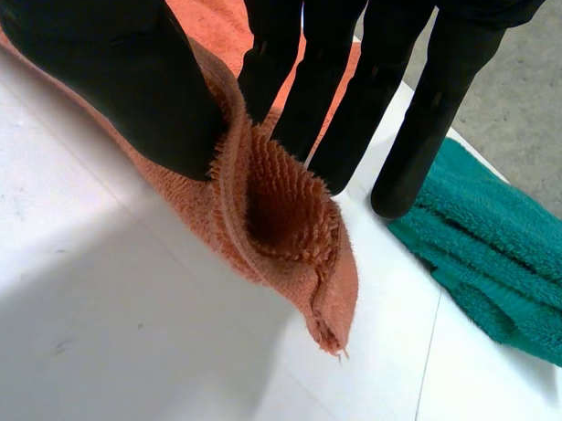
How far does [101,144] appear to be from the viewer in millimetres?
169

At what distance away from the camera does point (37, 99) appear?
0.164 m

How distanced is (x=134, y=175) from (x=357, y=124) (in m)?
0.107

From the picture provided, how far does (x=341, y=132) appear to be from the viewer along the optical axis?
0.128m

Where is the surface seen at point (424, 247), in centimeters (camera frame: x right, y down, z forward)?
(10.1, 2.6, 25.2)

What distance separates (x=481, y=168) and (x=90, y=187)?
1.159 feet

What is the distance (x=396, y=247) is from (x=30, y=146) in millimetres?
221

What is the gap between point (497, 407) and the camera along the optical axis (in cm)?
23.3

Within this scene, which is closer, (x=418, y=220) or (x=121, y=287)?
(x=121, y=287)

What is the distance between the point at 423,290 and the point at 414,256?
26 mm

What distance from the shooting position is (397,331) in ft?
0.714

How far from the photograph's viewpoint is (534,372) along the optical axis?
267 mm

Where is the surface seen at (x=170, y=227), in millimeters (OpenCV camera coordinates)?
(-51, 8, 167)

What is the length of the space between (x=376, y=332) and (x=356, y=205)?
9.2 centimetres

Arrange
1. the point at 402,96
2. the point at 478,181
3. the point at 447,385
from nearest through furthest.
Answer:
the point at 447,385 < the point at 478,181 < the point at 402,96

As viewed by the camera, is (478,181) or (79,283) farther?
(478,181)

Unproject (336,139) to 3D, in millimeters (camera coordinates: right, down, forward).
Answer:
(20, -25, 128)

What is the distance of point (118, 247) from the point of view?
0.150m

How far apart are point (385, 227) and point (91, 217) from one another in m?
0.191

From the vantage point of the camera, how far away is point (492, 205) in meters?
0.251

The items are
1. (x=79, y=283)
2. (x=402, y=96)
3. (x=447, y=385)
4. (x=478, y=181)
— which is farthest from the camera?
(x=402, y=96)

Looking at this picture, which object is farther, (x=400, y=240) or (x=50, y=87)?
(x=400, y=240)

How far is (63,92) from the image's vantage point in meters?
0.171
